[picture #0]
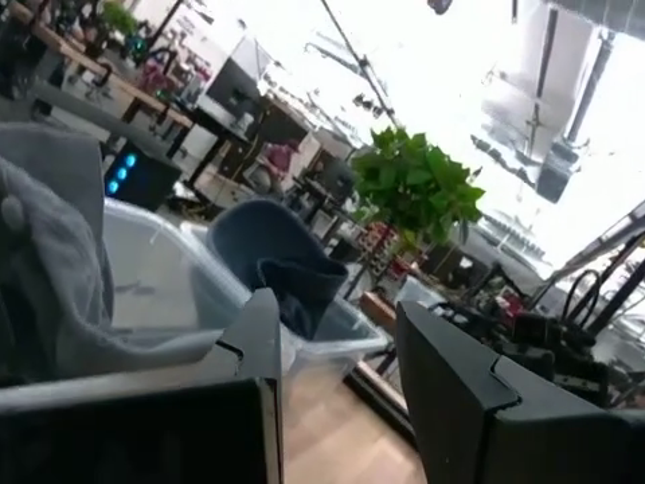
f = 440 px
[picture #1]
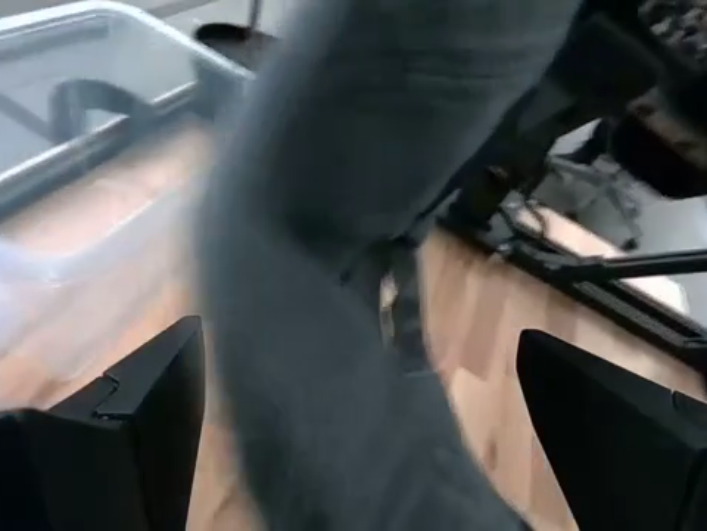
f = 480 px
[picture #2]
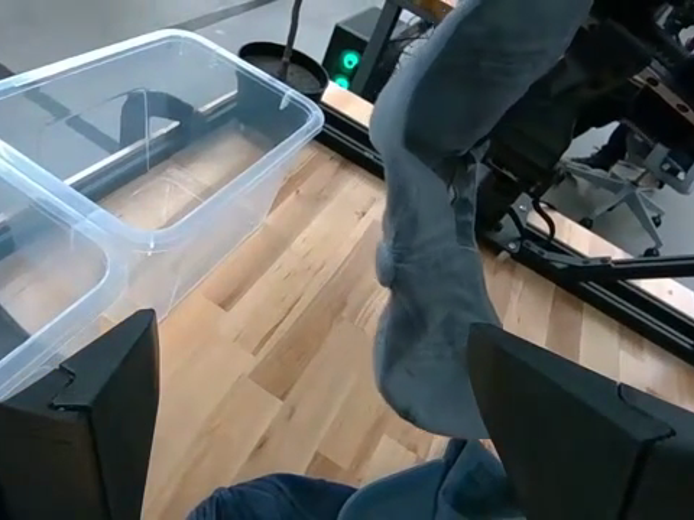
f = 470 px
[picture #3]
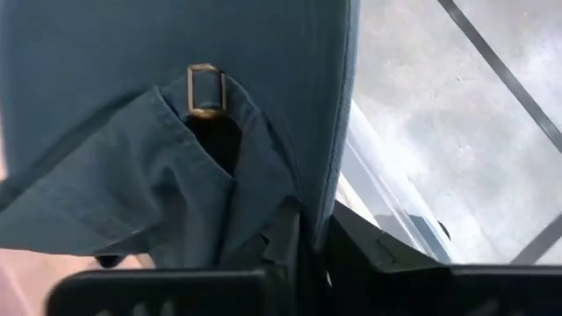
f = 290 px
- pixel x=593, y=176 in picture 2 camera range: 2648 millimeters.
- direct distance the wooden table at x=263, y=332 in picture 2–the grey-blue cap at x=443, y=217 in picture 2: 290 millimeters.
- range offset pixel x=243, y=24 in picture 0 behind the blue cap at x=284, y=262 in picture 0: 3795 millimeters.
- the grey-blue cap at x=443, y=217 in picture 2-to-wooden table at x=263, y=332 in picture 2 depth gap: 248 millimeters.
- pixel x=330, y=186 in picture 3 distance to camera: 89 millimeters.
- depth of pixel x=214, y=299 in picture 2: 457 millimeters.
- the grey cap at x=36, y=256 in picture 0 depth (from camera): 215 millimeters.
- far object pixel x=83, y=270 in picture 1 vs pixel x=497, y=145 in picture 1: Pixel x=83, y=270 in picture 1.
